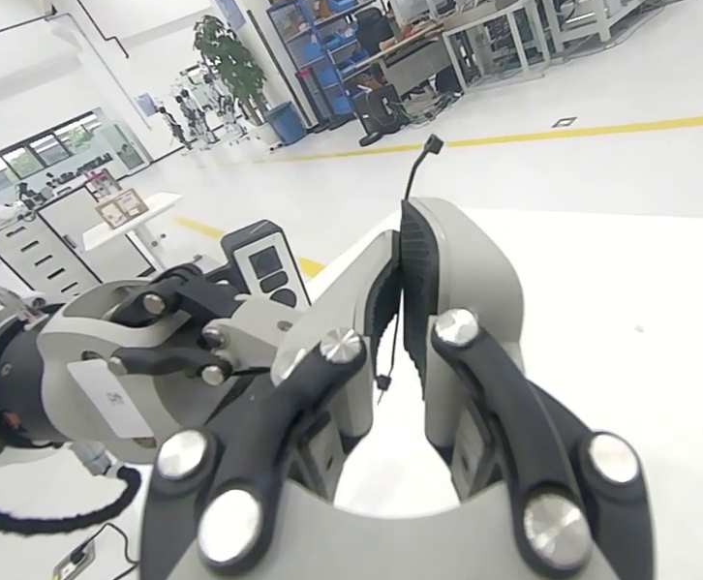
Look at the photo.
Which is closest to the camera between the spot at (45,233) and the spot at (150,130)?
spot at (45,233)

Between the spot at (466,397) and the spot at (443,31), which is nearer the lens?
spot at (466,397)

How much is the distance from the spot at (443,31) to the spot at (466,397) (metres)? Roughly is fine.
4.5

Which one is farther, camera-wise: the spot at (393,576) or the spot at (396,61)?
spot at (396,61)

